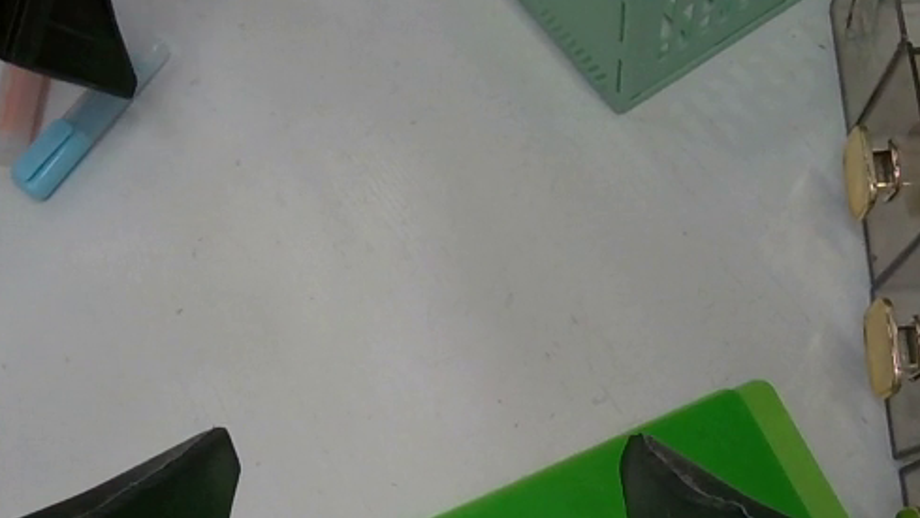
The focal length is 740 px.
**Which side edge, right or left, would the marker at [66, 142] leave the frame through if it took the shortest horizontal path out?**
Left.

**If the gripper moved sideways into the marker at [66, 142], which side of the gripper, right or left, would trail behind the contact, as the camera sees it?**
Right.

